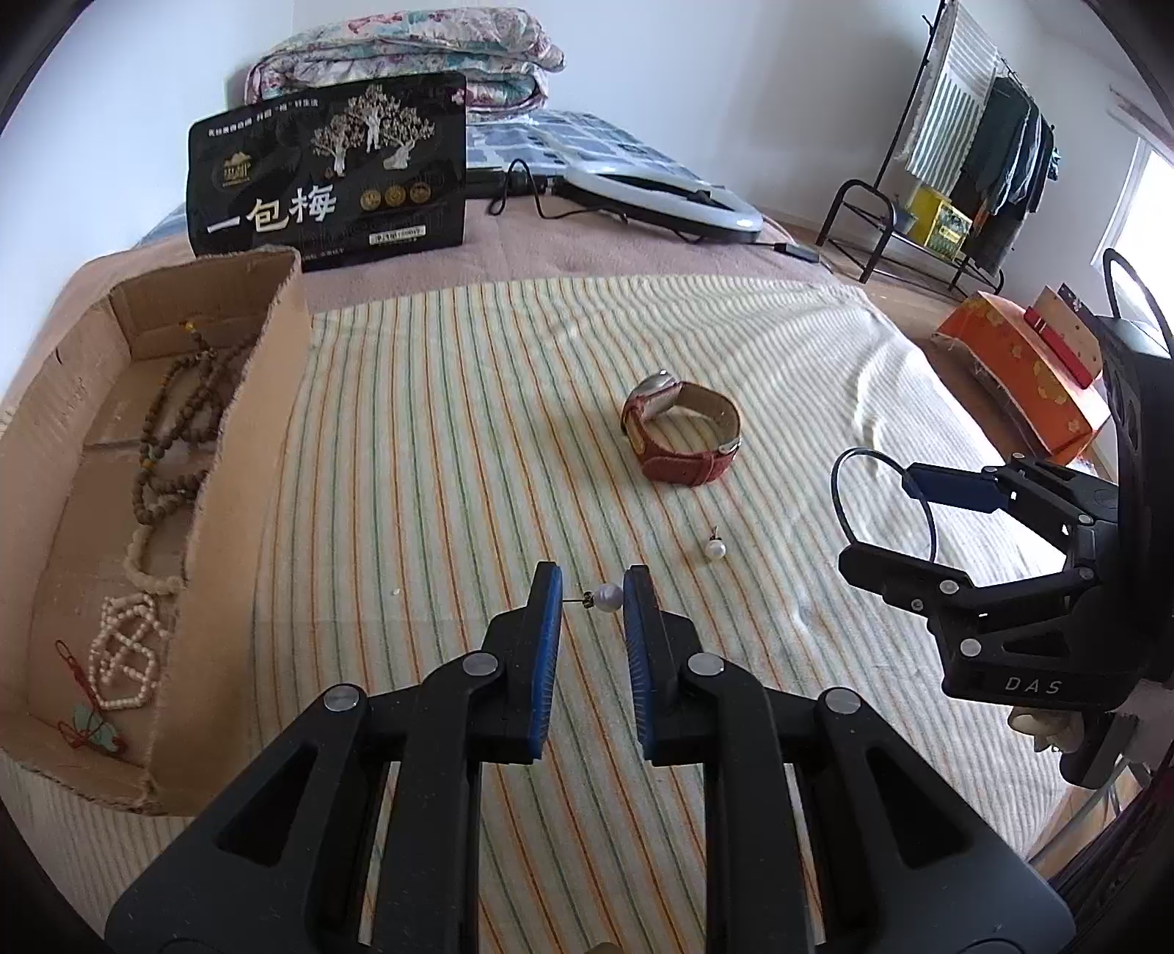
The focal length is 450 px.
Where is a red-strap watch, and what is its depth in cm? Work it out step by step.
Pixel: (662, 392)
Edge pixels: (623, 409), (733, 457)
Span in the image = √((733 − 623)² + (457 − 409)²) = 120 px
Physical span ≈ 5.7 cm
Depth = focal length × physical span ÷ span in the image = 450 × 5.7 ÷ 120 = 21.4 cm
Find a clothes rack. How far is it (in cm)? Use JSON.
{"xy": [882, 220], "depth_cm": 141.4}
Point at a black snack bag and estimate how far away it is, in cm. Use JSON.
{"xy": [348, 173], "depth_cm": 26.0}
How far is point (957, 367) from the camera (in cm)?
123.3
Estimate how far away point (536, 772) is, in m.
0.12
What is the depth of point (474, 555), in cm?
17.0
